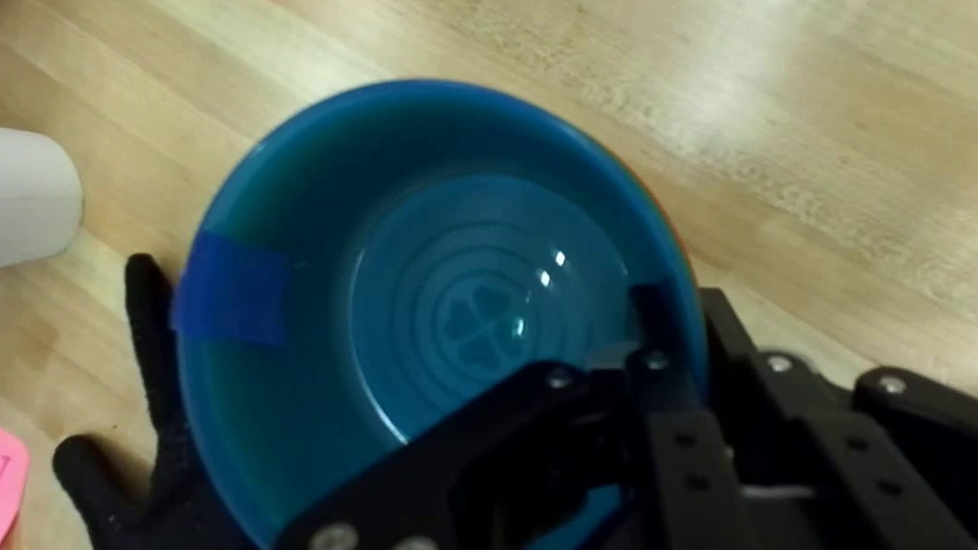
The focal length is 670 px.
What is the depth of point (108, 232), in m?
0.309
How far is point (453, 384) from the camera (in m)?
0.198
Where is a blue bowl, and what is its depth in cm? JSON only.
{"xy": [447, 229], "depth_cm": 19.0}
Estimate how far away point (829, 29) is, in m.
0.206
